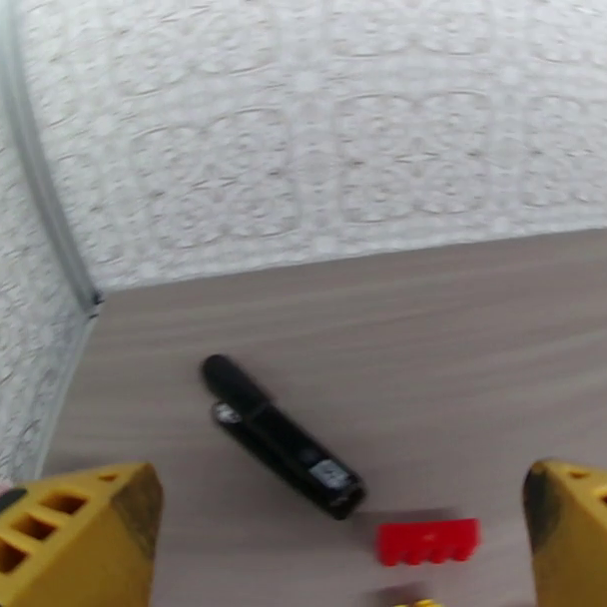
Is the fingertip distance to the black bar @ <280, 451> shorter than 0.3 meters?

yes

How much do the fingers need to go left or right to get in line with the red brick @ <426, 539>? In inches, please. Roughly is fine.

right 2

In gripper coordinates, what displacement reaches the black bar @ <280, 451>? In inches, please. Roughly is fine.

left 2 / down 5 / forward 5

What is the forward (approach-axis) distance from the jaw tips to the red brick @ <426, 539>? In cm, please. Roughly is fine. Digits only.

6

